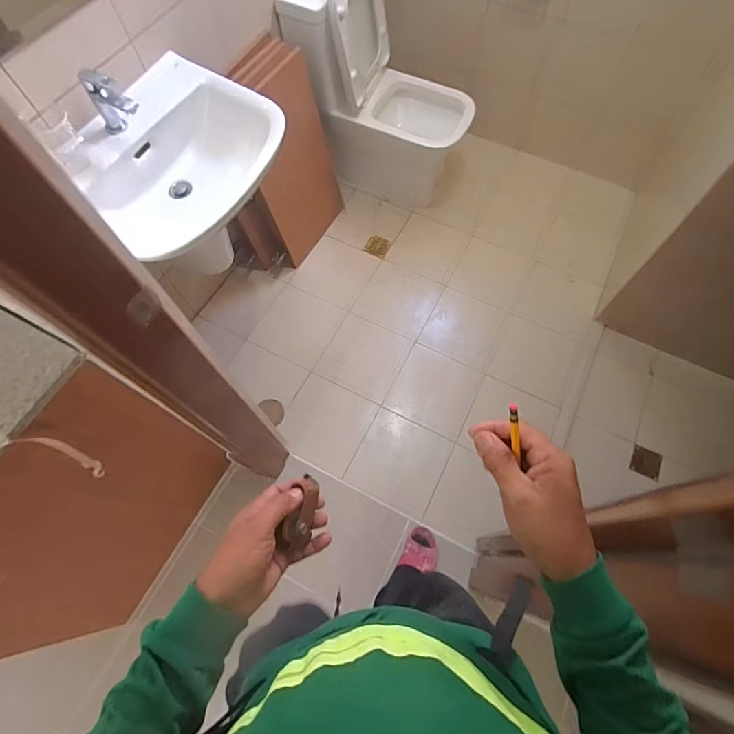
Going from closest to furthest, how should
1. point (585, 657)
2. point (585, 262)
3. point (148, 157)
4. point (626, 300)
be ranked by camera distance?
point (585, 657)
point (148, 157)
point (626, 300)
point (585, 262)

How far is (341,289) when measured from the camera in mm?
1770

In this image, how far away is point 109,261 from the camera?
0.536m

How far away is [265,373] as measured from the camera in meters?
1.640

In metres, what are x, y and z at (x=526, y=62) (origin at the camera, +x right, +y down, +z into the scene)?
(0.668, -1.266, 1.725)

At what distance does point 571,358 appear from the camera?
162.5cm

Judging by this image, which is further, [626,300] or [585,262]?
[585,262]

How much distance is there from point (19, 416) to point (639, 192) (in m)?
2.175

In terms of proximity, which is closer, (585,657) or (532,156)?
(585,657)

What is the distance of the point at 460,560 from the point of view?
133.6cm

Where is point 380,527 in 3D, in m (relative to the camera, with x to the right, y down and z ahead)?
(0.047, 0.519, 1.413)

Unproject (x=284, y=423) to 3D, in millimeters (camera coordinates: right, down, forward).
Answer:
(-287, 199, 1557)

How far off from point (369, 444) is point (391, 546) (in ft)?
1.107

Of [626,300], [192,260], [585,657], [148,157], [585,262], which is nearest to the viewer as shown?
[585,657]

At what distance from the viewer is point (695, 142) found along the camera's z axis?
4.983 ft

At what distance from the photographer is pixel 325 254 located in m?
1.832

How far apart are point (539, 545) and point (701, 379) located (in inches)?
62.09

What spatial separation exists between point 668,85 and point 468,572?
1862 millimetres

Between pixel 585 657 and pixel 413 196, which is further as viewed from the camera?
pixel 413 196

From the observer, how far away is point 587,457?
4.833 ft

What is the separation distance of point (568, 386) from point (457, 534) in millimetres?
679

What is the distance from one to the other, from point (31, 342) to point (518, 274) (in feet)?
5.353

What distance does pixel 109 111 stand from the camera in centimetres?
99.7
